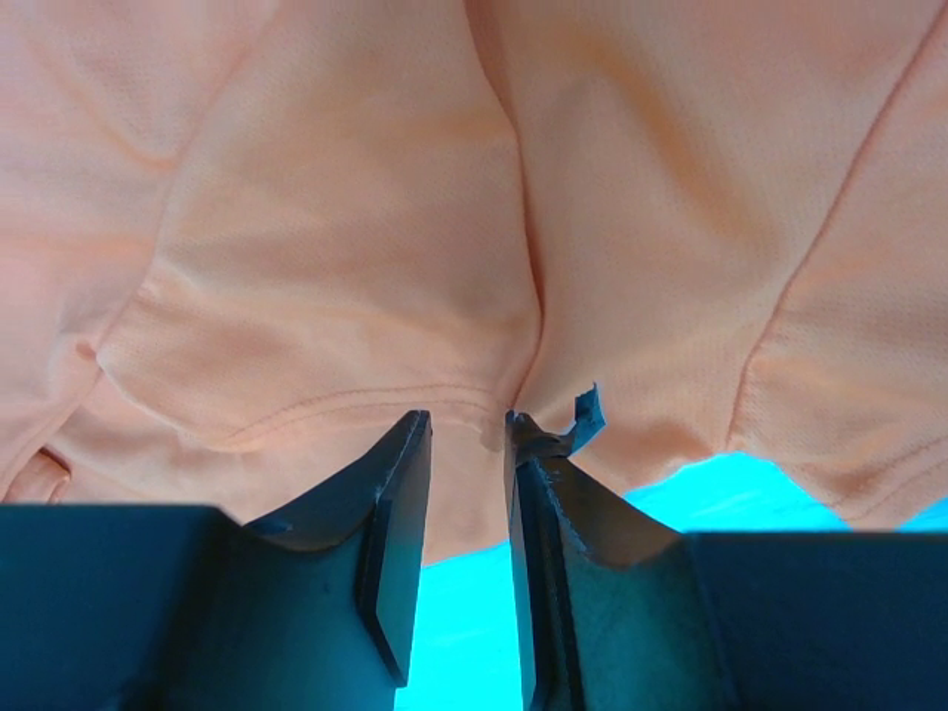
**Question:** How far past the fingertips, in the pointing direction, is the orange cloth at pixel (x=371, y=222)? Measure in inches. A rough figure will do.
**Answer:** I'd say 2 in.

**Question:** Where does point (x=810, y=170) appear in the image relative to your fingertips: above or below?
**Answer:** Point (x=810, y=170) appears above the fingertips in the image.

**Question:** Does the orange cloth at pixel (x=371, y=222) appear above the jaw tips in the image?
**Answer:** Yes.

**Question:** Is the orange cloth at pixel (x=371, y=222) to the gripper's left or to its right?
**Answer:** Left.

